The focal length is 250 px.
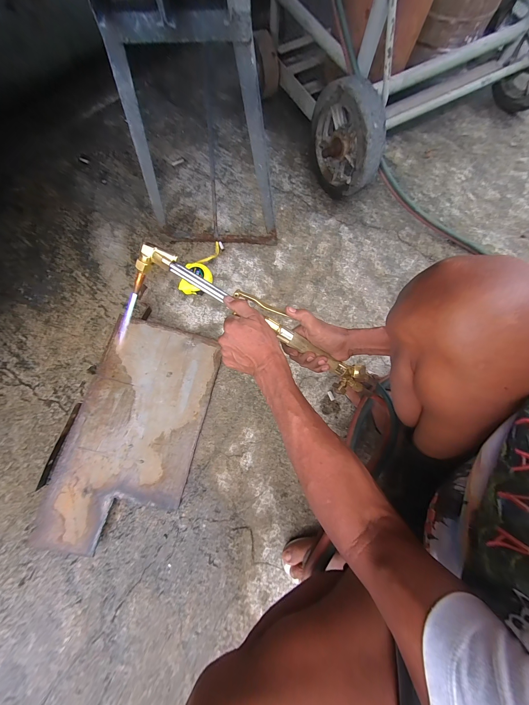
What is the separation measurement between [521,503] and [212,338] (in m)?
0.56

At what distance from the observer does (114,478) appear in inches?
20.30

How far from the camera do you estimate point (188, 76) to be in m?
0.81

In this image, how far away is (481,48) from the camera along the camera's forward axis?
632mm

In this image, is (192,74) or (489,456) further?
(192,74)

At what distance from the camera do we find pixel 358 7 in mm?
522

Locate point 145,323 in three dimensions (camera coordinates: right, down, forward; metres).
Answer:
(-0.285, -0.070, 0.591)

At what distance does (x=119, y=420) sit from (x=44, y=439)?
0.611ft

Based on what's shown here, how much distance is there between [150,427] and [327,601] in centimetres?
44.2

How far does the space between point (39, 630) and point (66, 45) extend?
4.754 feet

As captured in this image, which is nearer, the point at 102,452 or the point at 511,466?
the point at 511,466

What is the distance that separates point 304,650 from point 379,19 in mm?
940

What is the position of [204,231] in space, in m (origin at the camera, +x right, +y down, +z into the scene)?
(-0.169, -0.343, 0.697)

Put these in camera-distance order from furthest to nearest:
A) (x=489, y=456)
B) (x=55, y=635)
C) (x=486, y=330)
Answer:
(x=55, y=635)
(x=489, y=456)
(x=486, y=330)

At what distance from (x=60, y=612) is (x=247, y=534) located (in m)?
0.38

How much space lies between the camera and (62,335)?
614 millimetres

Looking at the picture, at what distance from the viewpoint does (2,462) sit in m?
0.54

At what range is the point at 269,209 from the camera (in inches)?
22.85

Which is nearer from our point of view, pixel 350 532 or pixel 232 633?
pixel 350 532

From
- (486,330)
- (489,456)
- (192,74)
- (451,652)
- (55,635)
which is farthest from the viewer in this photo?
(192,74)

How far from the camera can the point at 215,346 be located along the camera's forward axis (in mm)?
612

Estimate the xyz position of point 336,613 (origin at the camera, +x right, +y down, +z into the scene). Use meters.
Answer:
(0.074, 0.268, 0.253)

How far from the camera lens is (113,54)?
338 millimetres
